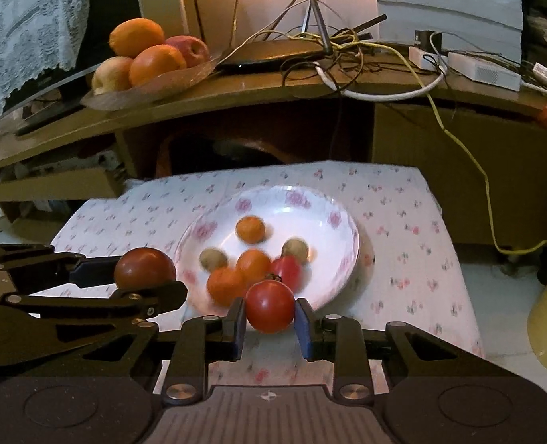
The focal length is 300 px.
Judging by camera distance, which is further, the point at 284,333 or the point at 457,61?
the point at 457,61

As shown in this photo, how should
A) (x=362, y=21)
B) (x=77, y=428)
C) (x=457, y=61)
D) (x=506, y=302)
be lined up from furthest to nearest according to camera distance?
(x=362, y=21) > (x=506, y=302) > (x=457, y=61) > (x=77, y=428)

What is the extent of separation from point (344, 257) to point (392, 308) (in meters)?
0.06

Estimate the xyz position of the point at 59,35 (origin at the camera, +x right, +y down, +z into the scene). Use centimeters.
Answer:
(-48.8, -43.7, 44.3)

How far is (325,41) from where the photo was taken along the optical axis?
0.44 m

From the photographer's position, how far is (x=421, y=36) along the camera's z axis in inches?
15.86

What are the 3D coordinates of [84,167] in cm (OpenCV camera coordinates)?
(-35.9, -10.7, 47.4)

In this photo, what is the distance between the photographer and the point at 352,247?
0.836ft

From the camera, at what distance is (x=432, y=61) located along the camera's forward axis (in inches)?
14.51

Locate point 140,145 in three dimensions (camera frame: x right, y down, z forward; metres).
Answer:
(-0.229, -0.135, 0.465)

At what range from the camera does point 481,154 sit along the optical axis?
339mm

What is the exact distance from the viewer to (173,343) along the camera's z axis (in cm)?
8.1

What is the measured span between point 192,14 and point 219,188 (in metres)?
0.41

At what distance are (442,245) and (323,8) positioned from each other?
1.955ft

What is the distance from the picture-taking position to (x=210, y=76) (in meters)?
0.46

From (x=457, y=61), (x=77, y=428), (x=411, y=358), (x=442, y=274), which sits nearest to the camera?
(x=77, y=428)

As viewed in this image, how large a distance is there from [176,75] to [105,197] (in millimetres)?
248

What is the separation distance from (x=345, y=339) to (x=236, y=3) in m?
0.75

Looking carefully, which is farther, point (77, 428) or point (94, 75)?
point (94, 75)

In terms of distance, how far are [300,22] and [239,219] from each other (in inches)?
22.27

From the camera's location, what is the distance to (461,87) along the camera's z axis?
1.072ft

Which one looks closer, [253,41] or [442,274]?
[442,274]

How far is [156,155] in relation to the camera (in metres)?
0.50
